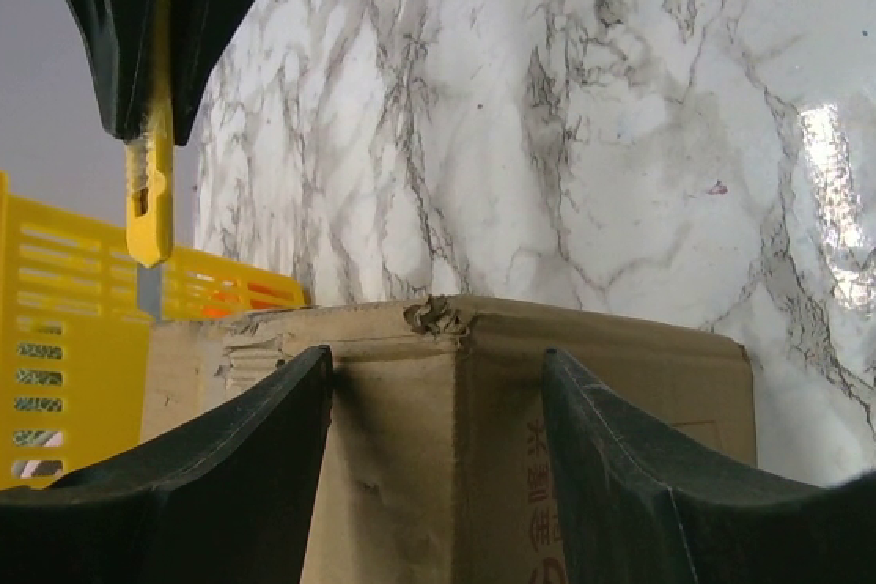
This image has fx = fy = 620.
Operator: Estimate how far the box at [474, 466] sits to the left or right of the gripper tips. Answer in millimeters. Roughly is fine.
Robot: 9 mm to the right
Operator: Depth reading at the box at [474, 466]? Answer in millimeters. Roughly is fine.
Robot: 126 mm
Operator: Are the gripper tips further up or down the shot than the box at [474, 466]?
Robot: up
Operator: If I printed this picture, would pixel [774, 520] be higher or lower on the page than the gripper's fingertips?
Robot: lower
